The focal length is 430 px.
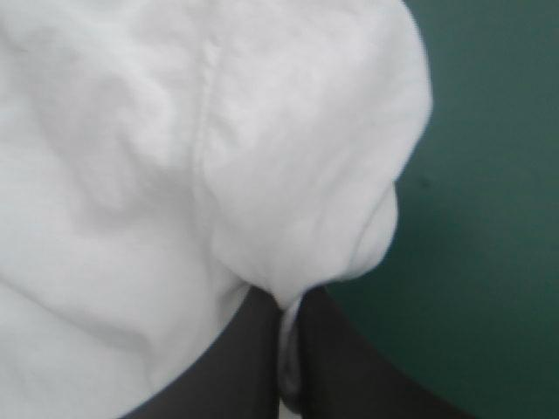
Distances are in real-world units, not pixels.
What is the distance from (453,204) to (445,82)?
0.146ft

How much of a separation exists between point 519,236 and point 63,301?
17.6 cm

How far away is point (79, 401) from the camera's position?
0.186 metres

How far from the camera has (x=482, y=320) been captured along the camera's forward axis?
0.544 ft

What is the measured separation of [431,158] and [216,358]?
0.371 ft

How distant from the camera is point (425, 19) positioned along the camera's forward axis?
5.94 inches

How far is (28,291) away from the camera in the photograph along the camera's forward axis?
0.176 metres

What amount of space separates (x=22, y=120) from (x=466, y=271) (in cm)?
18.1

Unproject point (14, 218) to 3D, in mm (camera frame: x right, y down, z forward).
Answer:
(-105, 12, 173)

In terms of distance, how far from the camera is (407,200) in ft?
0.532

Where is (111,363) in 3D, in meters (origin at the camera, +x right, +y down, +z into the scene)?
(-0.069, 0.072, 0.180)

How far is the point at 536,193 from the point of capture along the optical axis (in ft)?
0.512

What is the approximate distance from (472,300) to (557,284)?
0.099 feet

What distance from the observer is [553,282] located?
0.160 meters

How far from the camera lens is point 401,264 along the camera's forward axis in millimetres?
167

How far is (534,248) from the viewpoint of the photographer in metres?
0.159

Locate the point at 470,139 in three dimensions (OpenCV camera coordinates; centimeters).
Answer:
(6.9, -1.8, 15.6)

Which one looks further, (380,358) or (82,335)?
(82,335)

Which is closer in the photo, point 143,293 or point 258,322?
point 258,322

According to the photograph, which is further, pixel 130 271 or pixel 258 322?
pixel 130 271

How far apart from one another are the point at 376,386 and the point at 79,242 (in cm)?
14.0
